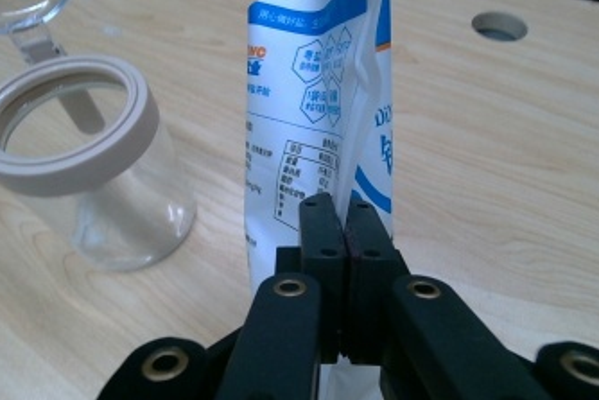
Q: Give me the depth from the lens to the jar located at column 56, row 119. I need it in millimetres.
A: The distance from the camera to the jar located at column 56, row 119 is 307 millimetres.
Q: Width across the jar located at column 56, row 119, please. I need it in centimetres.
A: To grasp the jar located at column 56, row 119, the gripper must open about 7.6 centimetres.
